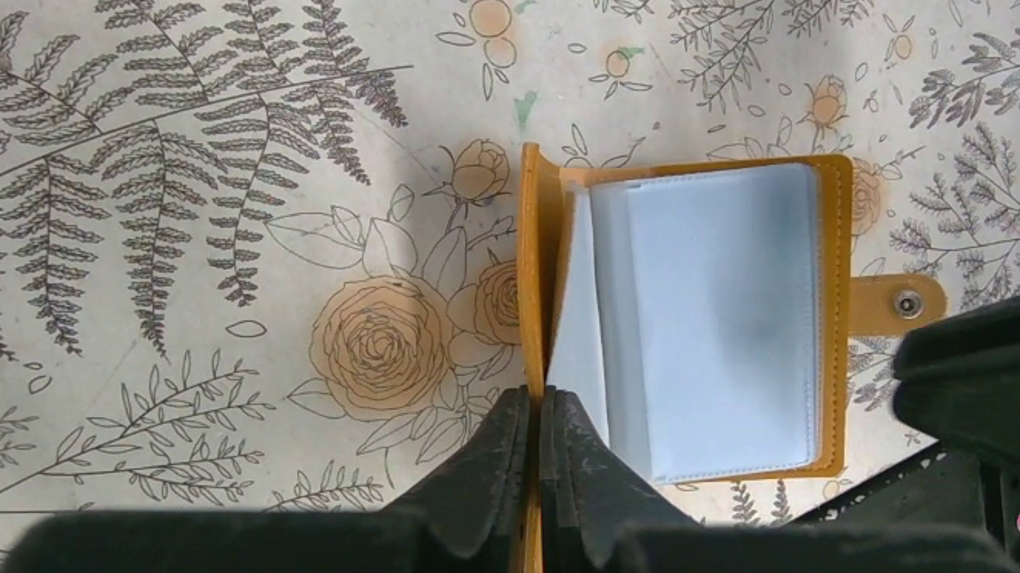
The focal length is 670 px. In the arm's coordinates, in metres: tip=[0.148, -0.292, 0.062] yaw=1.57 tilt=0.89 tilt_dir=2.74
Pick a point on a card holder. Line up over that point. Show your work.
Card holder: at (692, 316)
Going straight down, the gripper lands at: (464, 373)
Gap right in the image ≈ 0.063 m
Gap up in the image ≈ 0.017 m
Image right, in the arm's axes = (cos(yaw), sin(yaw)) = (cos(1.57), sin(1.57)) = (0.001, 1.000)
Image up, in the arm's axes = (-sin(yaw), cos(yaw)) = (-1.000, 0.001)
Move = gap right × image right + gap up × image up = 0.063 × (0.001, 1.000) + 0.017 × (-1.000, 0.001) = (-0.017, 0.063) m
New position = tip + move = (0.148, -0.292) + (-0.017, 0.063) = (0.131, -0.229) m
Distance to move = √((-0.017)² + 0.063²) = 0.065 m
Lined up already (within 0.02 m)? 0.065 ≥ 0.02, so no
